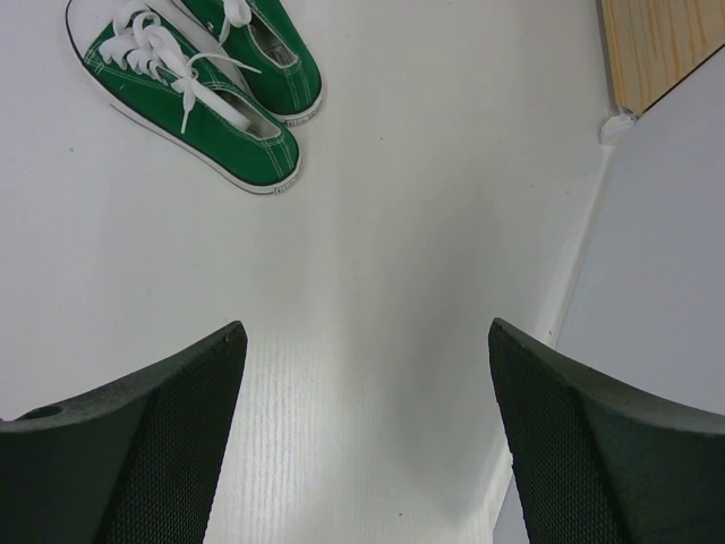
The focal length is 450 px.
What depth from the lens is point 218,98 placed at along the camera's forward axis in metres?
0.351

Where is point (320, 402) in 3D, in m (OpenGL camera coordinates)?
(-0.041, -0.109, -0.374)

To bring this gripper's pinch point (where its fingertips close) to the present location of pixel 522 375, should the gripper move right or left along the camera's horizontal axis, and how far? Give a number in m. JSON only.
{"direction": "right", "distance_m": 0.041}

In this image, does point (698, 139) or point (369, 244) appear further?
point (369, 244)

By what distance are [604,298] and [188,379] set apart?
1.225ft

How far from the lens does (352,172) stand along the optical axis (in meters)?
0.412

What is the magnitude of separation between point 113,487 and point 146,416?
0.014 meters

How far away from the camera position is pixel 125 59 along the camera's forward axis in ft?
1.219

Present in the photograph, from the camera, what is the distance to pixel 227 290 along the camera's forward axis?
0.387 m

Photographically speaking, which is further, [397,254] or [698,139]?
[397,254]

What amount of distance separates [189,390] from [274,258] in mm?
297

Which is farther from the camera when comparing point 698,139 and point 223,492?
point 223,492

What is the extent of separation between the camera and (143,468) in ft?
0.271

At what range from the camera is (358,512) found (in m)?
0.360

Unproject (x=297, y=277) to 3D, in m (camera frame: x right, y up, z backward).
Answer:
(-0.063, -0.003, -0.392)

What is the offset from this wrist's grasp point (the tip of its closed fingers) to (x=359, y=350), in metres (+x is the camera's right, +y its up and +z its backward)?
(-0.006, -0.048, -0.234)

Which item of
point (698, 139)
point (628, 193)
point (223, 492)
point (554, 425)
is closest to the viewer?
point (554, 425)

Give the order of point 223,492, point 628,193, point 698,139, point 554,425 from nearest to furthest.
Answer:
point 554,425, point 698,139, point 223,492, point 628,193

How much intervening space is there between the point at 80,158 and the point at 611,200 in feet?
1.621

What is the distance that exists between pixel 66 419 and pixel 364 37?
452 mm

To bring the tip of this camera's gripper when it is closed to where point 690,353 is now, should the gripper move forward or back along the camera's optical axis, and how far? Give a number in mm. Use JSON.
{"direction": "forward", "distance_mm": 117}

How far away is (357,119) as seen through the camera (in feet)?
1.387

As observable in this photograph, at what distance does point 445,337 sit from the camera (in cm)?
39.0

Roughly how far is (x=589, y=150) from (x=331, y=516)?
40.8cm

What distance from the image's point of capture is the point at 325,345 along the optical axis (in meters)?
0.383

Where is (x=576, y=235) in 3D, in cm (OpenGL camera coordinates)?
(19.4, 3.6, -41.3)

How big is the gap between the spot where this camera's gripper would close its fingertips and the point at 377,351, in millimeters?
240
